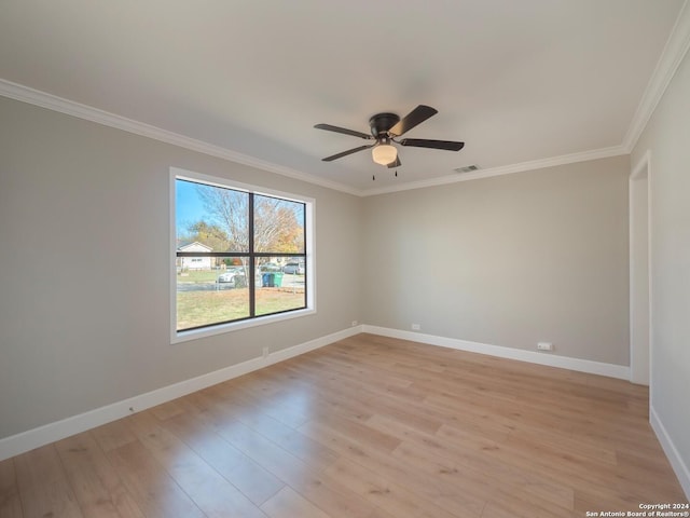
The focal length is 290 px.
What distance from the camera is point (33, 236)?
224 centimetres

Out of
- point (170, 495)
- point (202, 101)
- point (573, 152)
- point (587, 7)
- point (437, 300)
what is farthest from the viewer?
point (437, 300)

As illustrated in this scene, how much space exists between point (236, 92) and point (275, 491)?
2.78 meters

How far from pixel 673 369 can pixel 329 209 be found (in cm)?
415

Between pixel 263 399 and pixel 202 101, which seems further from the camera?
pixel 263 399

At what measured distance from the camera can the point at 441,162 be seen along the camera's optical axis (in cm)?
384

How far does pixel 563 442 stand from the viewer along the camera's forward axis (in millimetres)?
2232

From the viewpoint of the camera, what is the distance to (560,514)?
5.27 feet

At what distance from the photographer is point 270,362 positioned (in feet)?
12.8

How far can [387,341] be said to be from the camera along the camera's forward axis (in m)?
4.97

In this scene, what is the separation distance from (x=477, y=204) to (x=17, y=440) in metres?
5.35

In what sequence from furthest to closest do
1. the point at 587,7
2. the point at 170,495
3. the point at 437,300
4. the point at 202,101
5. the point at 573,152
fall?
the point at 437,300, the point at 573,152, the point at 202,101, the point at 170,495, the point at 587,7

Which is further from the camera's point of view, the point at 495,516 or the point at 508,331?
the point at 508,331

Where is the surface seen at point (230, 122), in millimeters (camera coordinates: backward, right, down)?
(-2723, -1076, -1278)

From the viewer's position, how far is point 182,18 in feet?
5.06

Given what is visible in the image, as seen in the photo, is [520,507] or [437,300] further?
[437,300]

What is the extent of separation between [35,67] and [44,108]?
0.49 m

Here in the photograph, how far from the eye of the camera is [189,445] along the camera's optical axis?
2248 mm

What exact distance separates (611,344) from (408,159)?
10.8ft

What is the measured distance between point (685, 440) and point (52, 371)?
4.44 metres

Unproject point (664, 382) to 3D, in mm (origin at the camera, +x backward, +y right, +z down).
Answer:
(-2107, 2319, 896)

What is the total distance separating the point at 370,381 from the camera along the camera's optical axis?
11.1 feet

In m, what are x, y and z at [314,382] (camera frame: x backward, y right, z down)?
(-3.36, -0.36, 1.43)
